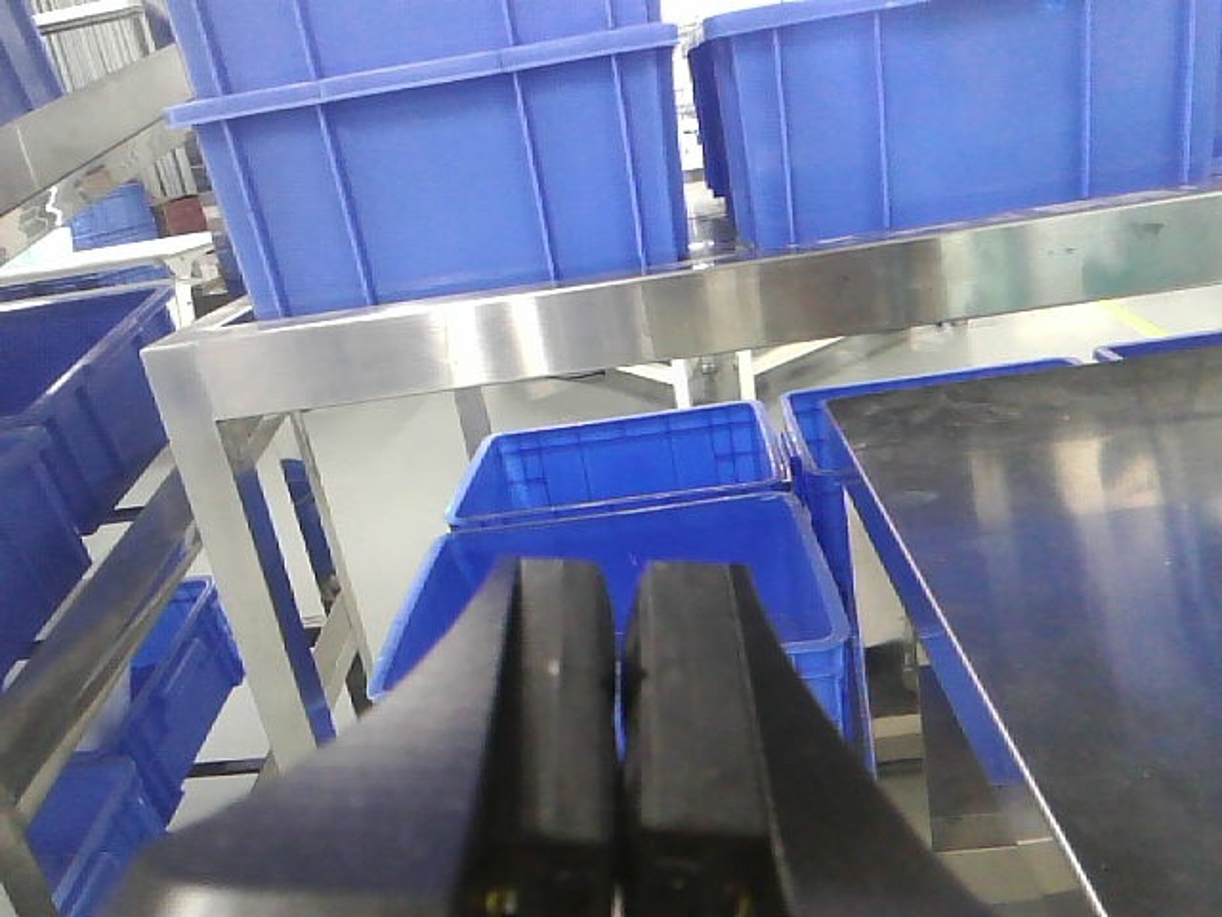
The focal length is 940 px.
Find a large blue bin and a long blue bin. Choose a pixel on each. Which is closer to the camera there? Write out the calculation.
Large blue bin: pixel (73, 383), depth ≈ 106.6 cm
Long blue bin: pixel (718, 449), depth ≈ 140.6 cm
Depths: 106.6 < 140.6
Closer to the camera: large blue bin
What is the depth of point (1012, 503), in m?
0.464
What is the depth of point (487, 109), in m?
0.633
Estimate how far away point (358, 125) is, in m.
0.641
